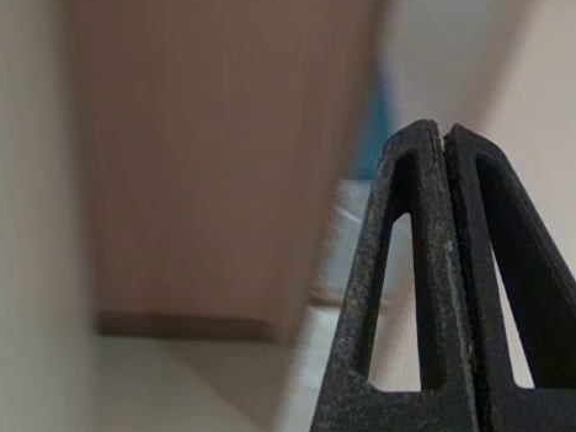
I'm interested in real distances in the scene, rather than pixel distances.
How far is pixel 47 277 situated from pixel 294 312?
0.41 metres

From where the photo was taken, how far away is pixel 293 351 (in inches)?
43.32

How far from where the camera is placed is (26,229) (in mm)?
682

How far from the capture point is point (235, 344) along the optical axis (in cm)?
109.8

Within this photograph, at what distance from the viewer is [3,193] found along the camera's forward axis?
24.12 inches

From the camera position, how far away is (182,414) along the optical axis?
1.04 meters

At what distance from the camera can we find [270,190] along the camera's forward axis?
0.92m

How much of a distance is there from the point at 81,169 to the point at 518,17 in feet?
1.64

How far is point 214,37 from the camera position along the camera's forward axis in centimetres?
74.6

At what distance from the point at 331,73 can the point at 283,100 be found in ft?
0.19

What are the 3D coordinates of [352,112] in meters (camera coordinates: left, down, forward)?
(-0.067, -0.109, 0.831)

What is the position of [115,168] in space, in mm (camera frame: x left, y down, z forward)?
(178, -51, 855)

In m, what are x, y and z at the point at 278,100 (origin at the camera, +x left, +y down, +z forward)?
(0.009, -0.118, 0.813)

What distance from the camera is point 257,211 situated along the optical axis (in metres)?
0.94

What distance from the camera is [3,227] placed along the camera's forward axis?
620 millimetres
